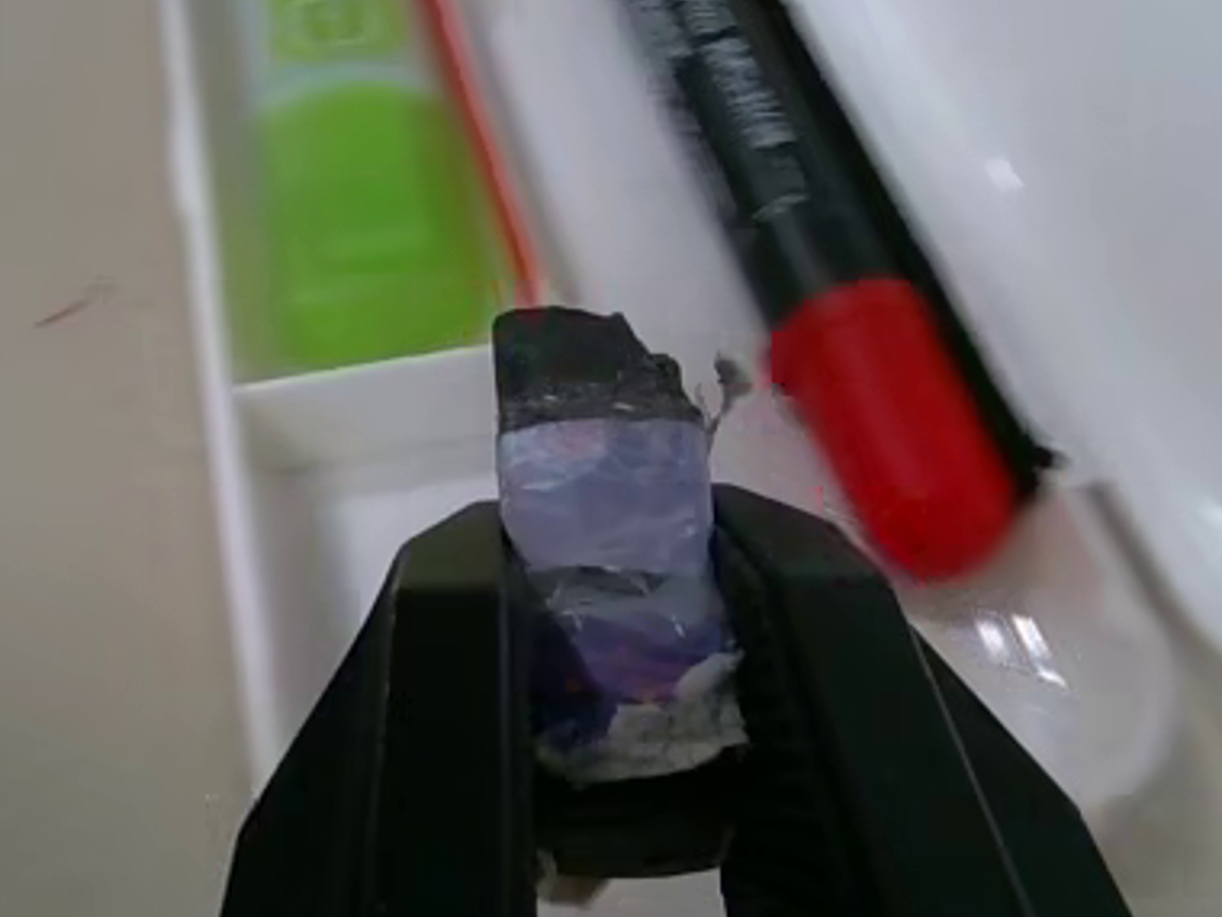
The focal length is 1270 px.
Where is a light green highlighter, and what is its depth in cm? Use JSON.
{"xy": [381, 242], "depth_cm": 15.3}
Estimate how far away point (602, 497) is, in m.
0.086
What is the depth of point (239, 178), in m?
0.169
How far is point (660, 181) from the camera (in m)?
0.181
